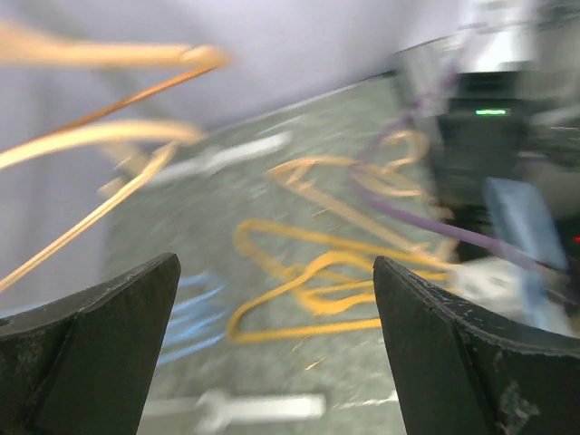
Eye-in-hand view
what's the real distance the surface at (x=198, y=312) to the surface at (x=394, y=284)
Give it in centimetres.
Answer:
approximately 60.2 cm
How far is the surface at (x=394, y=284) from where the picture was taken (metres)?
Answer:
approximately 0.132 m
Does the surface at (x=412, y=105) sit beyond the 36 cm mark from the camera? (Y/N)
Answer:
Y
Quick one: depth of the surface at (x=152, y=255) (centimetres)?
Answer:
approximately 76.0 cm
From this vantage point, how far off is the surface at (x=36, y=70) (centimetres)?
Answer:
approximately 70.8 cm
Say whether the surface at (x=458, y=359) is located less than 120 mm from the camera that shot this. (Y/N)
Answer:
Y
